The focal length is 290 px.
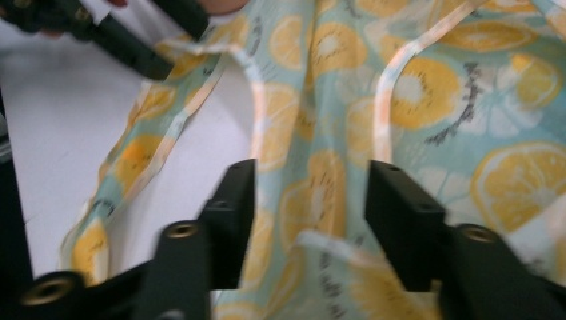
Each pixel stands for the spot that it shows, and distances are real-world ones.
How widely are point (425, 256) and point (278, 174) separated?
0.078m

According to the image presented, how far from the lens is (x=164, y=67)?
19.5cm

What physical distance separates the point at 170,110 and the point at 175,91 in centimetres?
1.7

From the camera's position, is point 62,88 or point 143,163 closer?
point 143,163

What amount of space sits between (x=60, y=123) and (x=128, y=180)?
0.301ft

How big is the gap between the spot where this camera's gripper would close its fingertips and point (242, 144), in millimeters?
77

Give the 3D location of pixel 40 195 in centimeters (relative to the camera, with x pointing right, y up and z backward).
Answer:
(-15.1, -2.2, -18.0)

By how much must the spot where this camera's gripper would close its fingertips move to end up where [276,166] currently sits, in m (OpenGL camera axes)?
(-0.011, 0.004, -0.026)

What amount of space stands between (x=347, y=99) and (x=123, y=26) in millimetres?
137

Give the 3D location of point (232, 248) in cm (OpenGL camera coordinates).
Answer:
(-1.2, -2.2, -7.1)

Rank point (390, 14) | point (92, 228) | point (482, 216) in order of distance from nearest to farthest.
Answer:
1. point (482, 216)
2. point (92, 228)
3. point (390, 14)

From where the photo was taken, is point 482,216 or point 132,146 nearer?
point 482,216

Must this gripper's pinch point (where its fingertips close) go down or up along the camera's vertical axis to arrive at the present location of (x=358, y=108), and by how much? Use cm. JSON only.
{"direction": "up", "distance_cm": 3.6}

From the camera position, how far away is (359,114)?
168mm

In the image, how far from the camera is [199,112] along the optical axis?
0.198 m

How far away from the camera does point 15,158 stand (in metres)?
0.198

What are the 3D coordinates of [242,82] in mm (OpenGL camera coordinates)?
(-29, 56, -208)

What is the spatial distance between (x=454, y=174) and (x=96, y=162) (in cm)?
20.9

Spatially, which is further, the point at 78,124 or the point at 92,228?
the point at 78,124

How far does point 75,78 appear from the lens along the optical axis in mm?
233

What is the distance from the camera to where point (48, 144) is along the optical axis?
0.200 m

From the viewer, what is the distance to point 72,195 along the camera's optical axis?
0.177 meters

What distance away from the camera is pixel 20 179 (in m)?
0.188

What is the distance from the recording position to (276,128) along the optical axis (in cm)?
15.3

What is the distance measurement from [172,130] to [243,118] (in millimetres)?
48

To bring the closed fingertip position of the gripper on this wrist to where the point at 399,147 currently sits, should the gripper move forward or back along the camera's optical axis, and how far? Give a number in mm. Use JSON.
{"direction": "forward", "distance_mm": 43}

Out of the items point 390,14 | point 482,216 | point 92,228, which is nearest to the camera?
point 482,216
